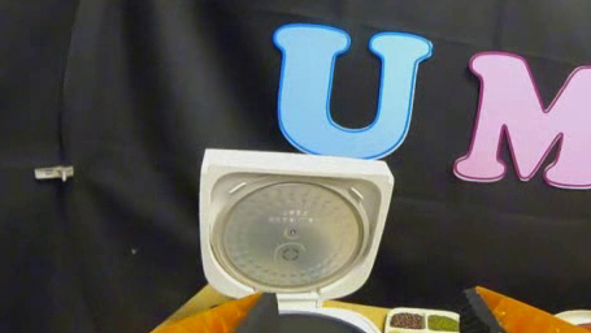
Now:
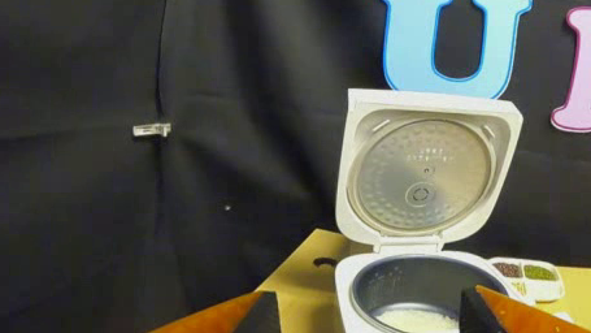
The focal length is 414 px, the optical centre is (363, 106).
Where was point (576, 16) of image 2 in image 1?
[479, 61]
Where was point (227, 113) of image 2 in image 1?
[127, 158]
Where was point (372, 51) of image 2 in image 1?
[267, 100]
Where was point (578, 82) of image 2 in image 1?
[482, 131]
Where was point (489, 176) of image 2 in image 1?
[363, 235]
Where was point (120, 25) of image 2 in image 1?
[23, 67]
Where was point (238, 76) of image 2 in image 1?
[136, 121]
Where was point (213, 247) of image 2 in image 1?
[120, 291]
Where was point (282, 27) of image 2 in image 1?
[178, 73]
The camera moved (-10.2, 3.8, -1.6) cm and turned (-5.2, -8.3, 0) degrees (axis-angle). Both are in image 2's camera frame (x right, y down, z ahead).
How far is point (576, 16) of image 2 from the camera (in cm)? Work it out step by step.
In image 1: (479, 61)
Lens distortion: too large to triangulate
Depth ≈ 80.7 cm
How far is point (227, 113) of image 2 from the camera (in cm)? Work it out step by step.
In image 1: (127, 158)
Lens distortion: too large to triangulate
Depth ≈ 96.5 cm
